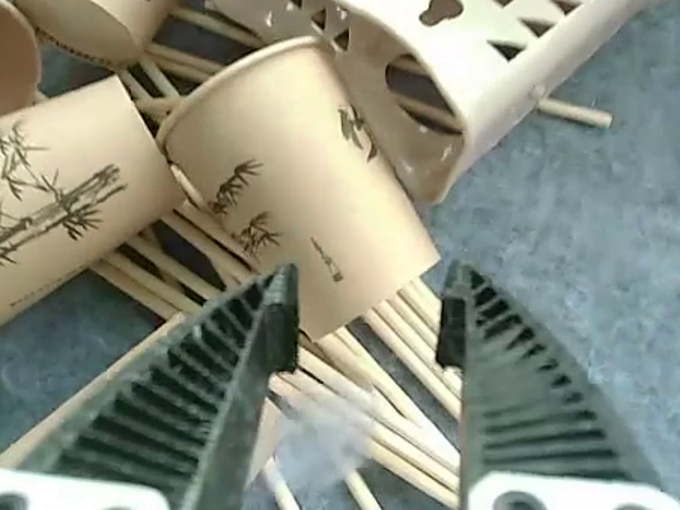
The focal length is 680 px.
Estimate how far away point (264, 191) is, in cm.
21.3
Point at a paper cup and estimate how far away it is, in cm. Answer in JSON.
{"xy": [271, 146], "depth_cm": 21.2}
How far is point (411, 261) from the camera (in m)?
0.212
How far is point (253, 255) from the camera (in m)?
0.225
